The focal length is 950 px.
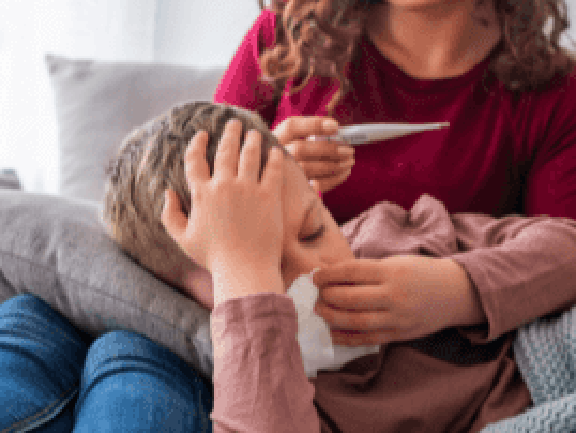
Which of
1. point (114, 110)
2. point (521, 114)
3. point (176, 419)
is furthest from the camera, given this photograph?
point (114, 110)

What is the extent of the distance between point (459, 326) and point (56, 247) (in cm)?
42

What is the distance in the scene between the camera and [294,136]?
3.69 feet

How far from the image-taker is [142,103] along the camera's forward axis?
5.42 ft

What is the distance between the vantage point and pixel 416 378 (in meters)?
0.97

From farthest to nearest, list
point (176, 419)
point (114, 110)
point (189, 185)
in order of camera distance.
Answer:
point (114, 110) > point (189, 185) > point (176, 419)

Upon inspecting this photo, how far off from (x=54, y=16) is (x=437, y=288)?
1.58 meters

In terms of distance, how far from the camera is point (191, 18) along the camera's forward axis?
2459mm

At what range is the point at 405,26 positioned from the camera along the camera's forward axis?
4.73 ft

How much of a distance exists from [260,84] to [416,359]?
0.63 metres

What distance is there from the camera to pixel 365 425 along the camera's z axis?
3.04 ft

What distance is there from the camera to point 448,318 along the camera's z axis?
944mm

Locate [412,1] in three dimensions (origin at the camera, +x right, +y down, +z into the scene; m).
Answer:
(0.17, -0.30, 1.34)

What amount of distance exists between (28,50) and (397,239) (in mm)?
1379

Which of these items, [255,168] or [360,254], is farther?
[360,254]

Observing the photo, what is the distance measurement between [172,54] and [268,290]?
1.77 m

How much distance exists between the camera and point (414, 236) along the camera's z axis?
1097 mm

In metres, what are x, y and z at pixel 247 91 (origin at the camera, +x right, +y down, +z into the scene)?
(-0.06, -0.19, 1.47)

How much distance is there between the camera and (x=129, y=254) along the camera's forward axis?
3.21 ft

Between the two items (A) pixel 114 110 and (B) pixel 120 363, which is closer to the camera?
(B) pixel 120 363

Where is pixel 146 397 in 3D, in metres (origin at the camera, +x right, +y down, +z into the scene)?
(-0.11, 0.15, 0.76)

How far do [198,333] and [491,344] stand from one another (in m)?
0.31

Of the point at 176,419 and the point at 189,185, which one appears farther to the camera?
the point at 189,185
